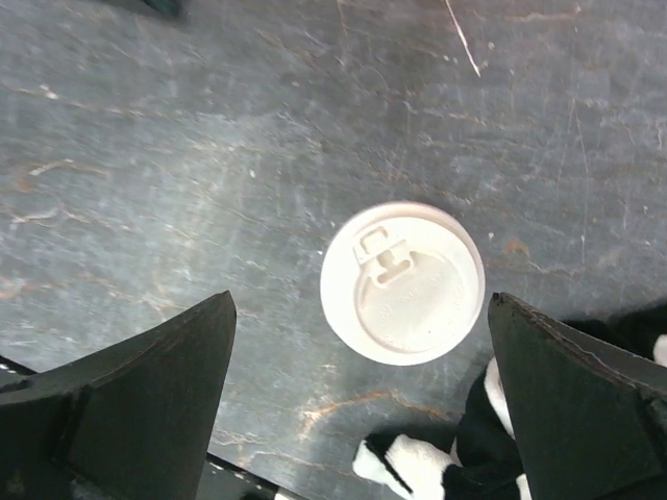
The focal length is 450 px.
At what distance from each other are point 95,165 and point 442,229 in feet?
0.913

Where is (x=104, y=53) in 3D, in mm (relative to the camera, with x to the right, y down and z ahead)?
(-171, -147, 349)

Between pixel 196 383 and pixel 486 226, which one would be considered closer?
pixel 196 383

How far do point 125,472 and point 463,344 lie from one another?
0.308 metres

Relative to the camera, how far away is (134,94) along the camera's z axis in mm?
351

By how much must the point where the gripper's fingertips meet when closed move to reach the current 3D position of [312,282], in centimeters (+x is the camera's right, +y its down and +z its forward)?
(-2.5, 0.9, 20.9)

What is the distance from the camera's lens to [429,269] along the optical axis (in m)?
0.229

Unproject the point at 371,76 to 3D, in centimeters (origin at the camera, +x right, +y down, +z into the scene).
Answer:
(2.9, -13.0, 33.6)

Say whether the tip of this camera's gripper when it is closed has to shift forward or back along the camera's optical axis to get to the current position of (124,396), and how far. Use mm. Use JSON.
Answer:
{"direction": "back", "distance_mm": 66}

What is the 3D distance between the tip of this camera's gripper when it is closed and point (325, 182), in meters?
0.211

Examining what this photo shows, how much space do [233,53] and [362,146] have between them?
0.386 feet

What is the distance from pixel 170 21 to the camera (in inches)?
13.50

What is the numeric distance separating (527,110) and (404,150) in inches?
3.85

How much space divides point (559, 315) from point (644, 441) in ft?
1.032

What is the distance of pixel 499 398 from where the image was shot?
310 millimetres

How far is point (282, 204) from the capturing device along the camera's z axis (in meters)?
0.352

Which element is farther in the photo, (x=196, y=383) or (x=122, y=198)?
(x=122, y=198)

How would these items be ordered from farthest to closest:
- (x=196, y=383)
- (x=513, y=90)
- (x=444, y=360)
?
1. (x=444, y=360)
2. (x=513, y=90)
3. (x=196, y=383)

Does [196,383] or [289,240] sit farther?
[289,240]

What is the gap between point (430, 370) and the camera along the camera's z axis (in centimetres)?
35.9

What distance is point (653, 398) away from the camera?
62mm

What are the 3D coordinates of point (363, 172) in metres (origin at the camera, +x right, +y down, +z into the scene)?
(0.023, -0.059, 0.345)

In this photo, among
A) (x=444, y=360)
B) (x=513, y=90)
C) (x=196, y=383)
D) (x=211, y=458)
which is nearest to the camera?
(x=196, y=383)

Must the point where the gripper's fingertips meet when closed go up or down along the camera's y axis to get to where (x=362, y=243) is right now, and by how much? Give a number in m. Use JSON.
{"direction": "up", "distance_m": 0.021}

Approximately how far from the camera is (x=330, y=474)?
37.5cm

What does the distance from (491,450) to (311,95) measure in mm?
283

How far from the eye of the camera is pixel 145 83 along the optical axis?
0.349 meters
